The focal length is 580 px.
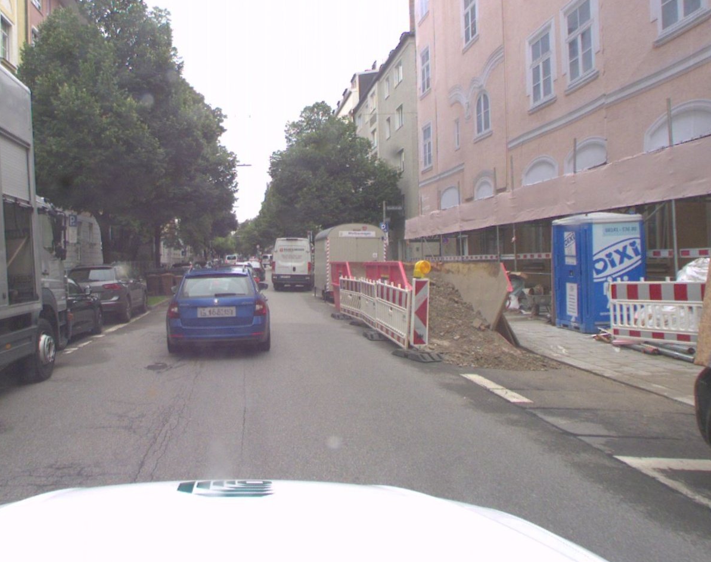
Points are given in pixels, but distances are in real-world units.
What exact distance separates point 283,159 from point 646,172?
2464 centimetres

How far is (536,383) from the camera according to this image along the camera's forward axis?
7.93 m

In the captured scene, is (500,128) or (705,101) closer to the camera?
(705,101)

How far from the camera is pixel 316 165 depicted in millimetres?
34708

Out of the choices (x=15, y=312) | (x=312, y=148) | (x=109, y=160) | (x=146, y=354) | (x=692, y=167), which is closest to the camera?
(x=15, y=312)

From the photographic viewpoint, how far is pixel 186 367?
325 inches

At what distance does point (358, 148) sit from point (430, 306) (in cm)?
2585

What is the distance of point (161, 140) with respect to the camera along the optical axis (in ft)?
62.2

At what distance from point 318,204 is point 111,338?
22739 millimetres

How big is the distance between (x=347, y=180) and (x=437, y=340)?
25531 millimetres

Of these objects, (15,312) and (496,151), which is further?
(496,151)

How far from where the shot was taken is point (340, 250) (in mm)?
21553

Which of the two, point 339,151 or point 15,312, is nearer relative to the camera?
point 15,312

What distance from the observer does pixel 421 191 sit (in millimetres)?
29054

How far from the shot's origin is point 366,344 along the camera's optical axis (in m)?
10.9

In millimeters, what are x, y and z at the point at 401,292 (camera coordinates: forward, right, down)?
(10142, 679, 193)

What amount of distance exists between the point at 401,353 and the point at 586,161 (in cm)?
877

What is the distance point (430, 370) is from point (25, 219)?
20.0 ft

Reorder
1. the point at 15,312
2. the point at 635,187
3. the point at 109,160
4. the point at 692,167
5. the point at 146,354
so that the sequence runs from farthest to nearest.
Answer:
the point at 109,160
the point at 635,187
the point at 692,167
the point at 146,354
the point at 15,312

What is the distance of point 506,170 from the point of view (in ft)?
66.2

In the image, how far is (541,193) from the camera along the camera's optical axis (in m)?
16.6

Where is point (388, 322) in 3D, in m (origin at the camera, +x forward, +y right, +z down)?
(11.06, 0.51, 0.75)

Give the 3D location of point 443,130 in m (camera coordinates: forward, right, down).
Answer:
(25.93, 3.46, -6.35)
